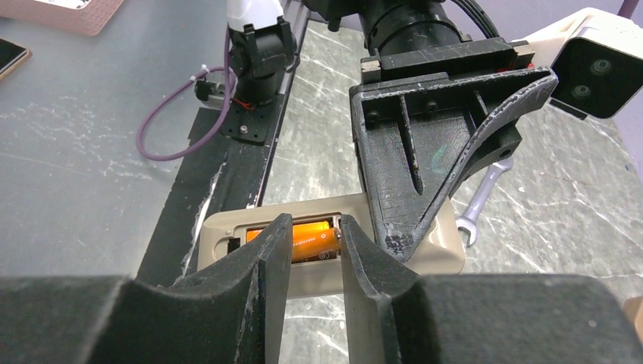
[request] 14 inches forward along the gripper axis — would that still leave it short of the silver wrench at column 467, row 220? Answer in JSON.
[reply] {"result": false}
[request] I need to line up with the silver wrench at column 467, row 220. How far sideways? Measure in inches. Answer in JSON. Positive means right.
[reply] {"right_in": 8.9}
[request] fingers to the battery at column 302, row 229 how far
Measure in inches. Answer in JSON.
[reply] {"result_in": 0.5}
